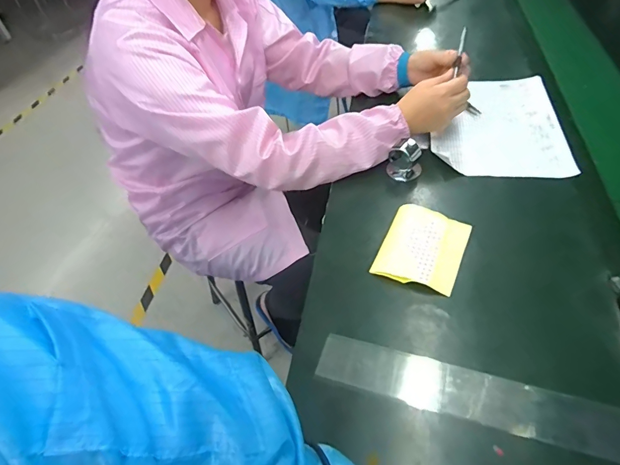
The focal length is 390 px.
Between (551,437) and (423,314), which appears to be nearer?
(551,437)

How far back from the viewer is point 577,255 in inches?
18.57

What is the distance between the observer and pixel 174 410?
0.694 feet

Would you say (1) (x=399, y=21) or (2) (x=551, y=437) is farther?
(1) (x=399, y=21)

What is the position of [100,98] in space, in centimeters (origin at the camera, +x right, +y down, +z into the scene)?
(-32.0, -20.5, 59.8)

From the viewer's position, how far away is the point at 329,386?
40.6 centimetres

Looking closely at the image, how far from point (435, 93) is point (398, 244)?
10.17 inches

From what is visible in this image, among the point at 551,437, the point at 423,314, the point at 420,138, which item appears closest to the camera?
the point at 551,437

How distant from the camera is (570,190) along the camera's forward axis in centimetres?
54.1

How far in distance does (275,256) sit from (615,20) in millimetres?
2336

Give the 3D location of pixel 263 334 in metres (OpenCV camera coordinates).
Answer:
(-0.134, 0.295, 1.121)

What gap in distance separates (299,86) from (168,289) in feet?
3.23

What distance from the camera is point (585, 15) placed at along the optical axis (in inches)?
81.58

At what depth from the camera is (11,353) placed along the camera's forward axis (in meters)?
0.15

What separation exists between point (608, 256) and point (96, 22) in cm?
74.1

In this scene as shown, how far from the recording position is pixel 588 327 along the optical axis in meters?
0.41

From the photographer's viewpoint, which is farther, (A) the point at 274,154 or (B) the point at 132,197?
(B) the point at 132,197

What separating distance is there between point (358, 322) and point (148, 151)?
0.49 meters

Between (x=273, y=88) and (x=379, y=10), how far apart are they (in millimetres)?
483

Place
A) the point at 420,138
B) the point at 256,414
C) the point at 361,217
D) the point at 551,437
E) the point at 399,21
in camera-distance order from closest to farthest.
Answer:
the point at 256,414 < the point at 551,437 < the point at 361,217 < the point at 420,138 < the point at 399,21

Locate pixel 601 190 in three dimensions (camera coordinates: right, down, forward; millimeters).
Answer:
(406, -58, 533)

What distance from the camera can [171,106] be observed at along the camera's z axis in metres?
0.54

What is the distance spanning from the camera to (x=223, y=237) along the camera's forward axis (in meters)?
0.80
